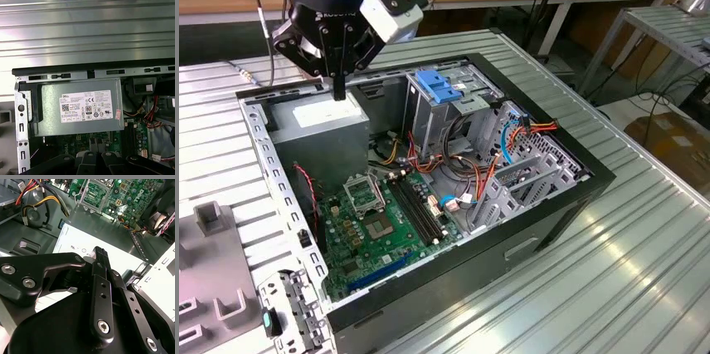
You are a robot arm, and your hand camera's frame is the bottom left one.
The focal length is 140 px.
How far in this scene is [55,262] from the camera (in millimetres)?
98

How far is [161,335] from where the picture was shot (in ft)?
0.288

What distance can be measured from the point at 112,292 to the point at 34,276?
0.058 meters

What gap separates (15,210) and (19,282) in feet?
0.926

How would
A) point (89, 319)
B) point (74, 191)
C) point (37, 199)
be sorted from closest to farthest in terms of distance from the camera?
point (89, 319) → point (74, 191) → point (37, 199)

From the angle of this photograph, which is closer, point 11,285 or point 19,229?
point 11,285

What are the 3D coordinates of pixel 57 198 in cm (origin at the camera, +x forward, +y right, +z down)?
(28.9, -6.1, -13.7)

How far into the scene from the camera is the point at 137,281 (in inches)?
8.80

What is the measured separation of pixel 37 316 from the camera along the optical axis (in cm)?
6.4

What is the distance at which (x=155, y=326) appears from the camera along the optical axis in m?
0.094

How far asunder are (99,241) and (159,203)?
0.116m

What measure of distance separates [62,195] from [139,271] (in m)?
0.226

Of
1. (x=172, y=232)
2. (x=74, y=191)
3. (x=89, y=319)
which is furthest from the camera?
(x=74, y=191)

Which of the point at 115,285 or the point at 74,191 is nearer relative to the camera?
the point at 115,285

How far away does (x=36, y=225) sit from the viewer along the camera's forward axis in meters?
0.348

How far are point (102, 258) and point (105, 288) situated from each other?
0.058 metres

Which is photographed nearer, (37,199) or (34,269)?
(34,269)

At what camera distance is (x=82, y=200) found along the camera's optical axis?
0.287 metres

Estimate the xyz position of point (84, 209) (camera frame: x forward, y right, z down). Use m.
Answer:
(0.292, -0.006, -0.115)

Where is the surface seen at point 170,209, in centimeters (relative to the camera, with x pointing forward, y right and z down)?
(19.7, 11.7, -7.9)

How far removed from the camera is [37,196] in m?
0.316

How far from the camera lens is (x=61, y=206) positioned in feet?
0.971

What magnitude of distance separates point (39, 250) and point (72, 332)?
0.593 ft
